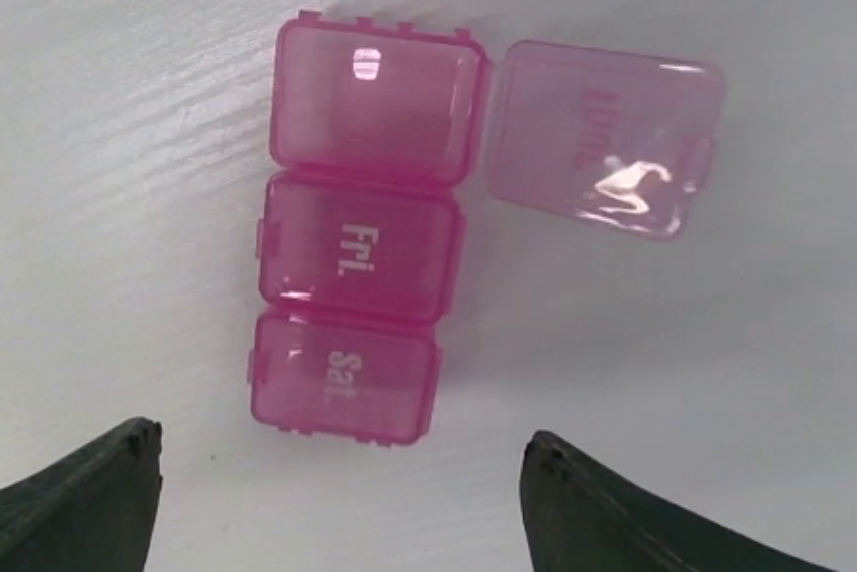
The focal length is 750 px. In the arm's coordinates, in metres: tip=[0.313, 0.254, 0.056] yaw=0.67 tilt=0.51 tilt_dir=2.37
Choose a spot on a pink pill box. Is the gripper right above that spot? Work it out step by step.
Pink pill box: pixel (329, 375)
Where the gripper would land: (341, 412)
Error right in the image ≈ -0.002 m
Error up in the image ≈ 0.009 m
Image right, in the arm's axes = (cos(yaw), sin(yaw)) = (cos(0.67), sin(0.67)) = (0.784, 0.621)
Image up, in the arm's axes = (-sin(yaw), cos(yaw)) = (-0.621, 0.784)
Move = error right * image right + error up * image up = -0.002 * (0.784, 0.621) + 0.009 * (-0.621, 0.784) = (-0.007, 0.006) m
New position = tip + move = (0.313, 0.254) + (-0.007, 0.006) = (0.306, 0.260) m
Length of the move = sqrt((-0.007)^2 + 0.006^2) = 0.009 m
Lined up (within 0.02 m)? 0.009 < 0.02, so yes
